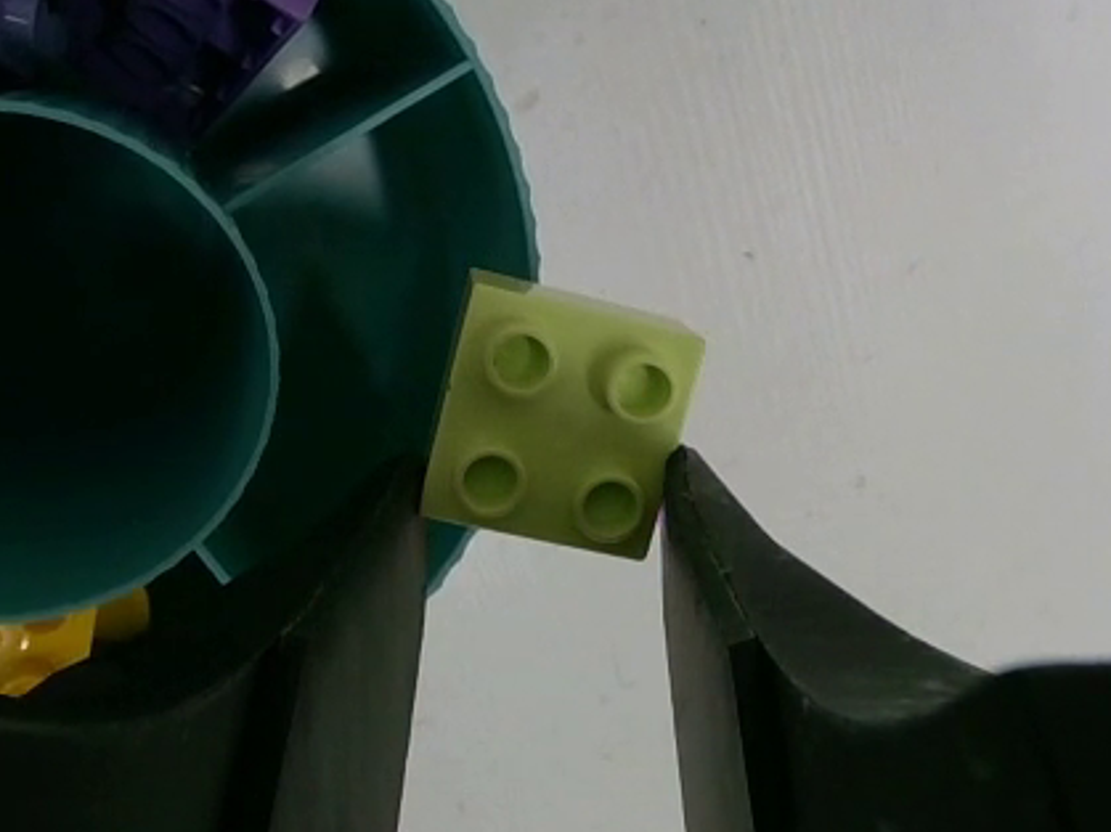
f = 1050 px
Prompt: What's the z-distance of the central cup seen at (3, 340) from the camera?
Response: 0.186m

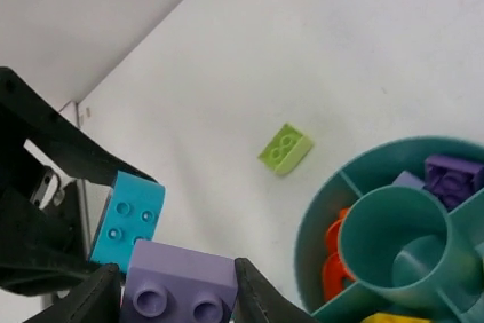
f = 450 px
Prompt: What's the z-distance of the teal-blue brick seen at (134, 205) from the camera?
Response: 0.276m

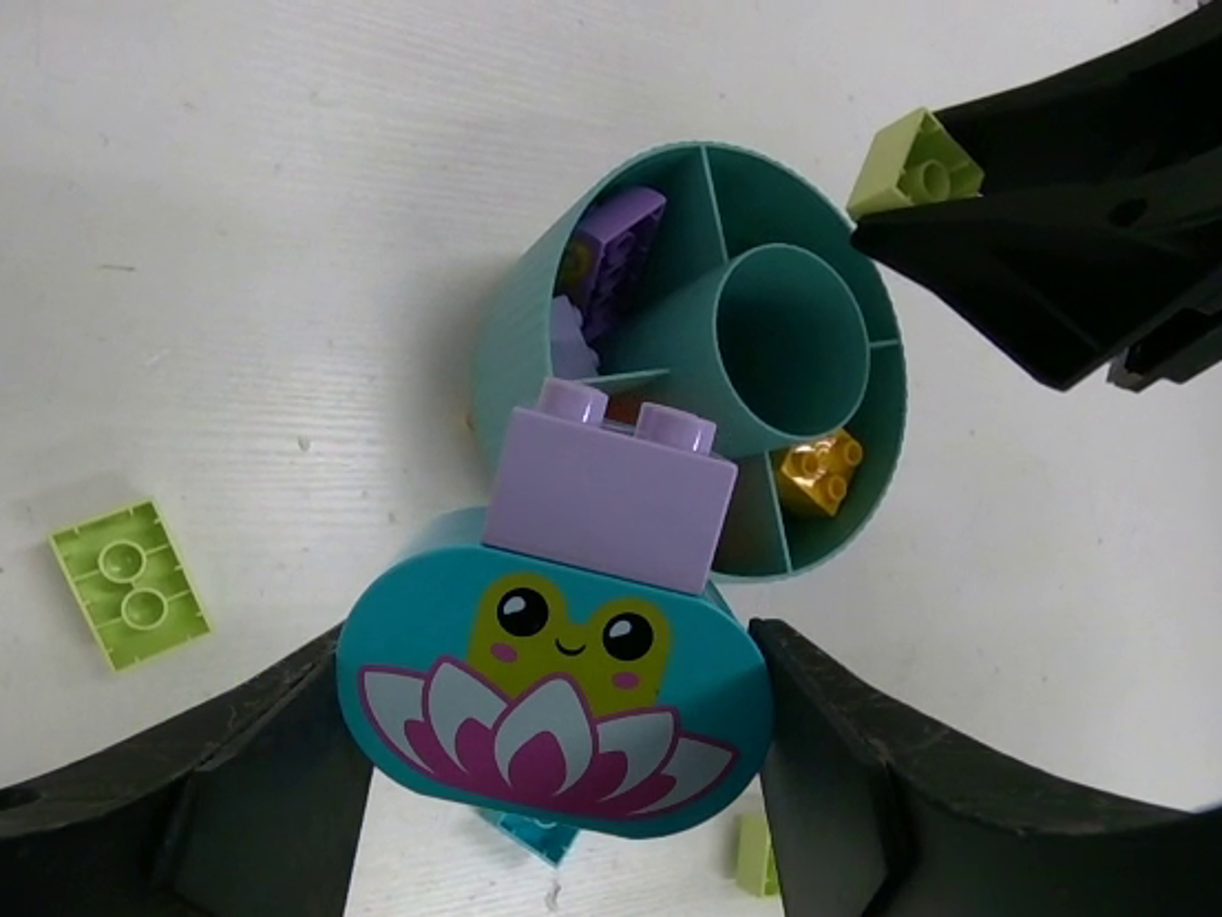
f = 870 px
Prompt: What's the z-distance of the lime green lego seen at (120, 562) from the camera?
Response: 0.268m

